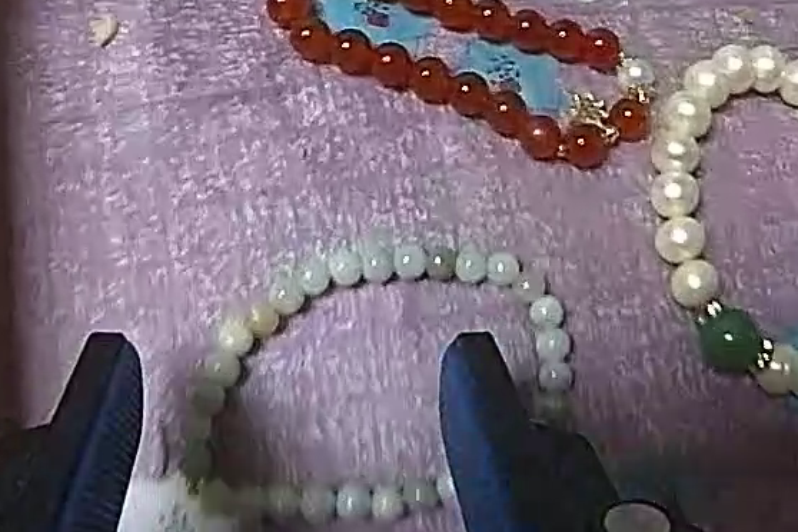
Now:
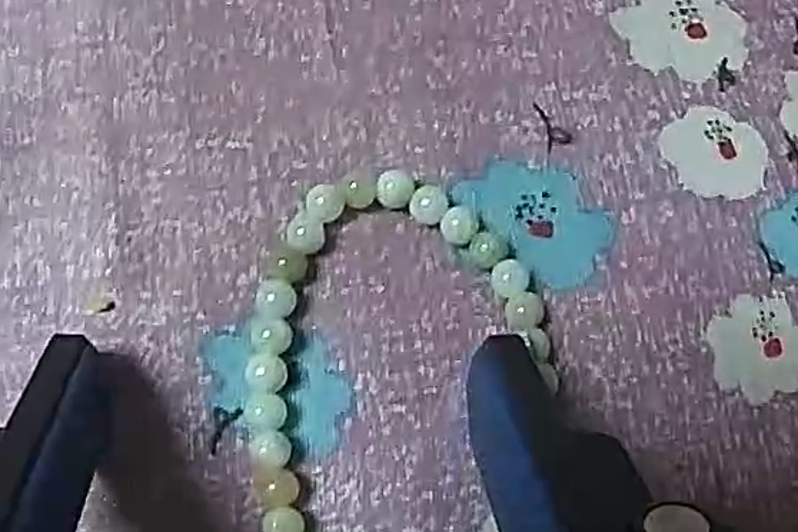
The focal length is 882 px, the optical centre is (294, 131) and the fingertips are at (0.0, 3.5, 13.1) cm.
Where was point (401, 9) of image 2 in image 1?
[738, 182]
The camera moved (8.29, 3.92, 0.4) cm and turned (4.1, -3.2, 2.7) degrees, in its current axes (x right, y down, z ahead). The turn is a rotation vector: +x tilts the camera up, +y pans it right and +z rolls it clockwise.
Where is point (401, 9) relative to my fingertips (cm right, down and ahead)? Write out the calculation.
Same point in image 1: (738, 182)
Lens distortion: too large to triangulate
Depth ≈ 15.6 cm
Right of the camera = (x - centre x) * depth / focal length = (401 - 294) * 15.6 / 882 = 1.9 cm
Down from the camera = (y - centre y) * depth / focal length = (9 - 131) * 15.6 / 882 = -2.2 cm
From the fingertips = (right, down, depth) - fingertips = (1.9, -2.2, 15.6) - (0.0, 3.5, 13.1) = (1.9, -5.7, 2.5) cm
Would closing now pinch that exact spot? no
